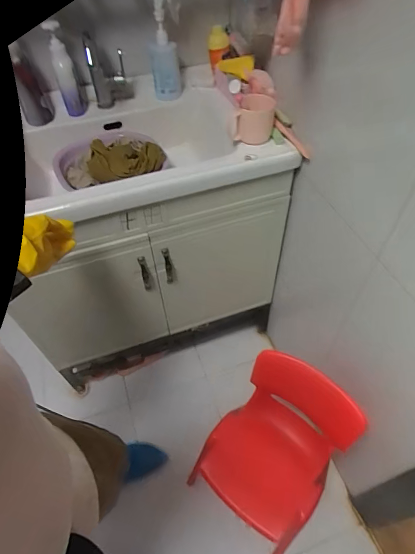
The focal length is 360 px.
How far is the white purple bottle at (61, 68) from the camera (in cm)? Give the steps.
Opposite edges: (48, 18), (81, 116)
Physical size ~ 28.8 cm
Size in pixels = sqrt((81 - 48)**2 + (116 - 18)**2) = 103 px
Distance from the camera = focal length * physical size / size in pixels = 360 * 28.8 / 103 = 100.7 cm
